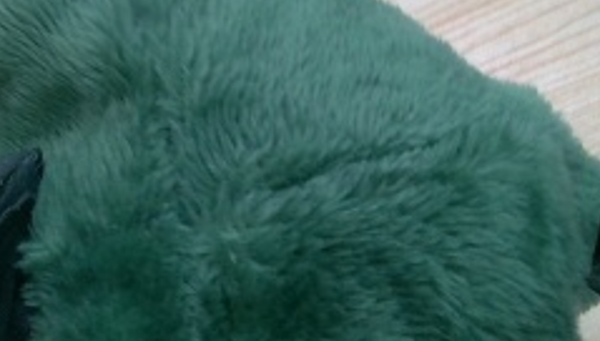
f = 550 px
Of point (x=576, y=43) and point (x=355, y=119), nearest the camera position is point (x=355, y=119).
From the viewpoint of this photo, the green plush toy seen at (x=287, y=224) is 5.7 cm away.
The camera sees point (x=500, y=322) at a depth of 5.8 cm.
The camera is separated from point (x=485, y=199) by 6.2 cm.
